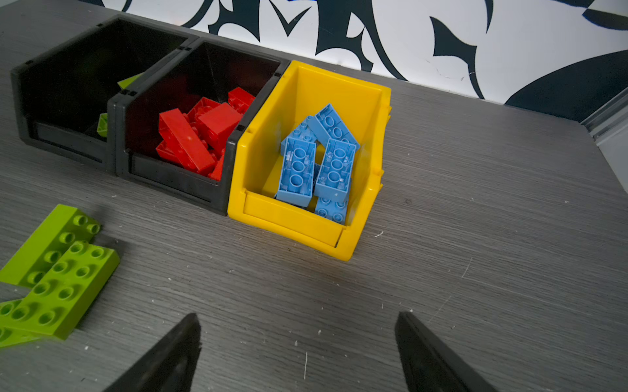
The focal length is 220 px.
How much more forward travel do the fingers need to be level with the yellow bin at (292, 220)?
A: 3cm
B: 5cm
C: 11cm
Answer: C
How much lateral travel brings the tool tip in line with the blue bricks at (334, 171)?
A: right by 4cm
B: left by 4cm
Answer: A
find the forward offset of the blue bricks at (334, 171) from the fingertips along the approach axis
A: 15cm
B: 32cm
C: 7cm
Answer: A
